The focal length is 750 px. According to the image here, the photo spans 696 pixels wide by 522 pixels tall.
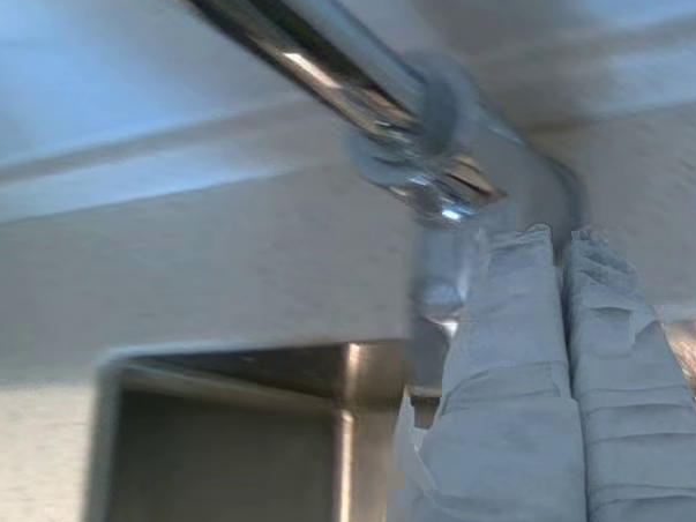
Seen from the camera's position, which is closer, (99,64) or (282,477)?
(99,64)

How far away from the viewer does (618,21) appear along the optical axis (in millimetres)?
253

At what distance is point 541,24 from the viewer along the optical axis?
0.260m

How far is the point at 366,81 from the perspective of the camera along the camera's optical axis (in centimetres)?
19.8

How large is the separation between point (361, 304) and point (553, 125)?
0.119 metres

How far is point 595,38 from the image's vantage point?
26.1 cm

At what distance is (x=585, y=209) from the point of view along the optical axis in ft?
0.974

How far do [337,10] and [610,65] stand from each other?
127 millimetres

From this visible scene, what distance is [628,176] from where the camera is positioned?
29.0 cm

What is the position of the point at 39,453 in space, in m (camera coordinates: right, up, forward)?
(-0.168, -0.108, 0.445)

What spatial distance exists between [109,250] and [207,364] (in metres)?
0.085

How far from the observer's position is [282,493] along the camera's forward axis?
539 mm

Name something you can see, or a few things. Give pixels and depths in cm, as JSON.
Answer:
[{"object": "faucet", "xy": [434, 156], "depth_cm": 21.5}]

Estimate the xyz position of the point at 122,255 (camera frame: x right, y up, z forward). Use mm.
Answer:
(-121, 2, 441)

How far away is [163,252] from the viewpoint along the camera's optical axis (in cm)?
42.5

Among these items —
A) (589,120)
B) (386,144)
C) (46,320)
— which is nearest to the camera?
(386,144)

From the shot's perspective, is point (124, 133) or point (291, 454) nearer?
point (124, 133)

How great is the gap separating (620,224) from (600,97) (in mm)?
51
